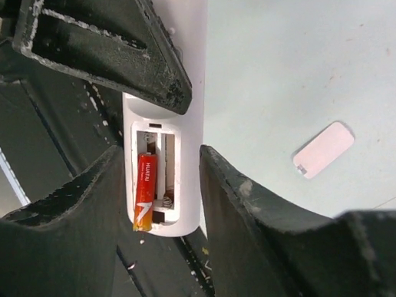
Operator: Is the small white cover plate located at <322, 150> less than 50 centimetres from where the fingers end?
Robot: Yes.
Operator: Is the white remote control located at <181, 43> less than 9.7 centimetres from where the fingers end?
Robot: Yes.
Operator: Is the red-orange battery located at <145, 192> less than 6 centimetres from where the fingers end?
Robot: Yes.
